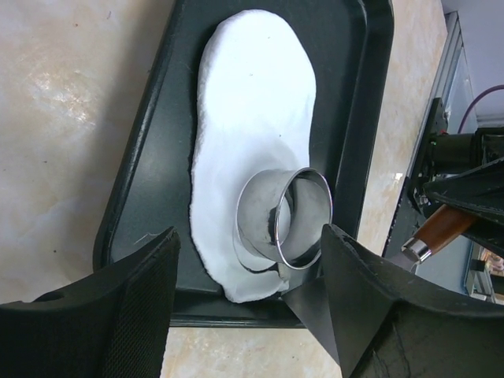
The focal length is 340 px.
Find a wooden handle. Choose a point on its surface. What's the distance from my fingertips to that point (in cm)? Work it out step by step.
Where the fingertips would meet: at (252, 233), depth ≈ 14.9 cm
Wooden handle: at (450, 220), depth ≈ 26.9 cm
Forward = object depth − fingertip depth = 26.9 − 14.9 = 12.0 cm
Right of the fingertips ≈ 15.7 cm
Down from the fingertips ≈ 0.6 cm
Total distance = √(forward² + right² + down²) = √(12.0² + 15.7² + 0.6²) = 19.8 cm
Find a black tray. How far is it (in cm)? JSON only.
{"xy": [343, 27], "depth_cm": 33.6}
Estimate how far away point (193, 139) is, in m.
0.210
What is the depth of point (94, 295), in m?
0.076
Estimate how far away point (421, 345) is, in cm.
6.3
